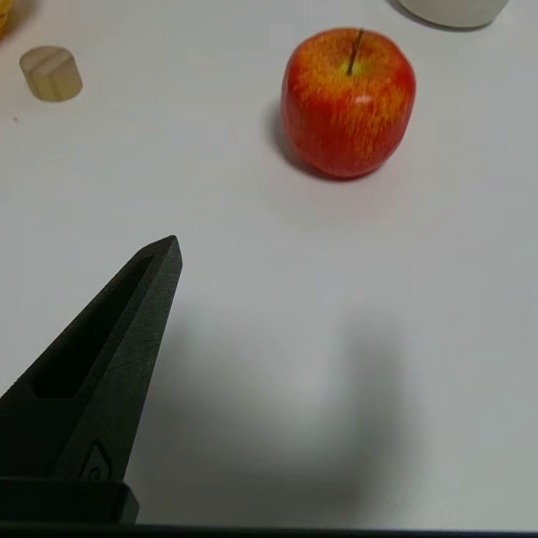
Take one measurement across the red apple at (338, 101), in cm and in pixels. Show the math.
Actual span ~ 7.4 cm
Edge pixels: (282, 87), (410, 119)
Span in pixels = sqrt((410 - 282)**2 + (119 - 87)**2) = 132 px
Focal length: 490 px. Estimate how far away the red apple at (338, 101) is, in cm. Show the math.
Distance from the camera = focal length * actual span / span in pixels = 490 * 7.4 / 132 = 27.5 cm
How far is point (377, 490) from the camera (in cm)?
20.9
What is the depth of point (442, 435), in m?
0.225
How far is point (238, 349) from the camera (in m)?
0.238
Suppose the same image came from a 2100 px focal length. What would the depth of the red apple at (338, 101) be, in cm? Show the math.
Distance from the camera = focal length * actual span / span in pixels = 2100 * 7.4 / 132 = 117.7 cm
